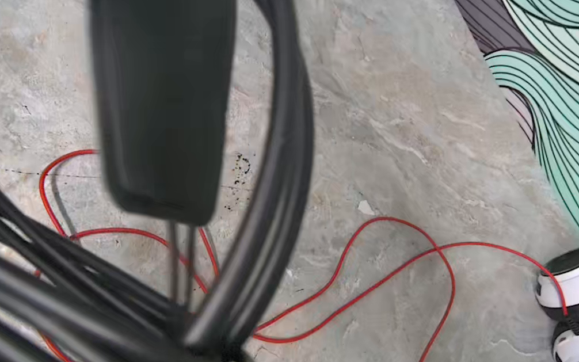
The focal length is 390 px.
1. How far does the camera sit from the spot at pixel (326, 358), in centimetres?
34.9 cm.
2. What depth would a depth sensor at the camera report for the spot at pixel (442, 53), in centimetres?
55.1 cm.
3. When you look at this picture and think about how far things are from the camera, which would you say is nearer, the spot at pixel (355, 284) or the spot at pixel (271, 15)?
The spot at pixel (271, 15).
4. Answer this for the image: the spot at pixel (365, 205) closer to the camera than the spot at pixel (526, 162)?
Yep.
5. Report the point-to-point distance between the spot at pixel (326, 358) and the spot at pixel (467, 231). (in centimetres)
23.3 cm.
